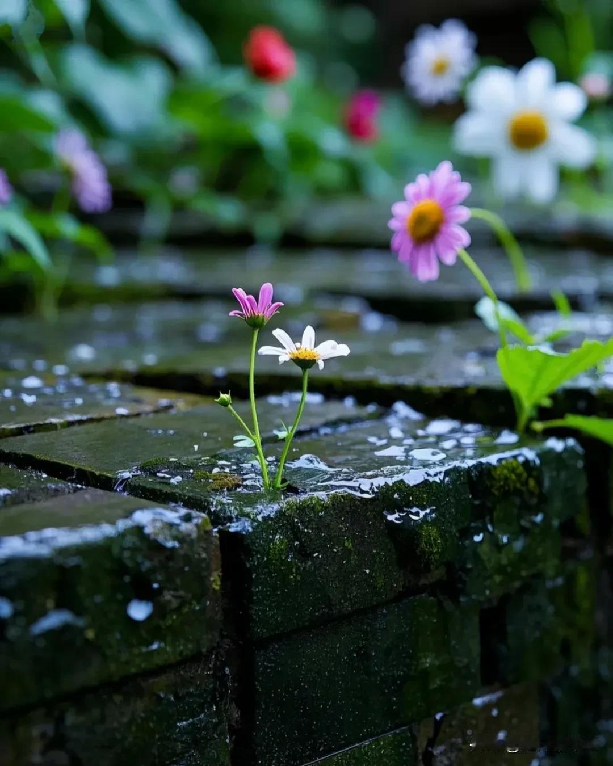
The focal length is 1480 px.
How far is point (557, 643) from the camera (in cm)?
82.9
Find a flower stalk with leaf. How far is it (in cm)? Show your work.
Pixel: (284, 354)
Edges: (269, 282), (269, 488)
Span in the image = 488 - 282 = 206 px
Actual span: about 9.3 cm
Distance = focal length * actual span / span in the image = 1480 * 9.3 / 206 = 66.8 cm
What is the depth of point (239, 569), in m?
0.65
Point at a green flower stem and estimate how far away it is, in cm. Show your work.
Pixel: (255, 413)
Edges: (253, 328), (264, 488)
Span in the image = sqrt((264 - 253)^2 + (488 - 328)^2) = 160 px
Actual span: about 7.3 cm
Distance = focal length * actual span / span in the image = 1480 * 7.3 / 160 = 67.5 cm
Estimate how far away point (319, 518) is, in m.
0.67
